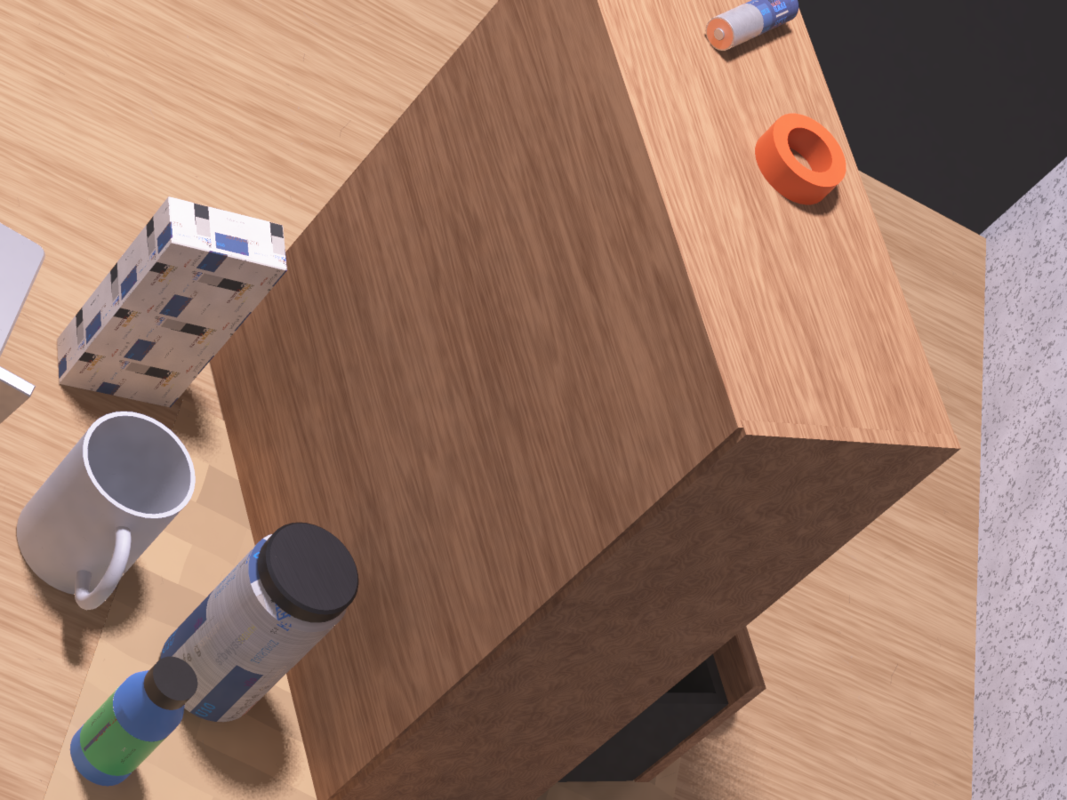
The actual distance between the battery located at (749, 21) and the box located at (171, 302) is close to 0.44 m.
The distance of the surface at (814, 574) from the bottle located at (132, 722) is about 0.68 m.
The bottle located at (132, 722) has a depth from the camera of 1.92 m.
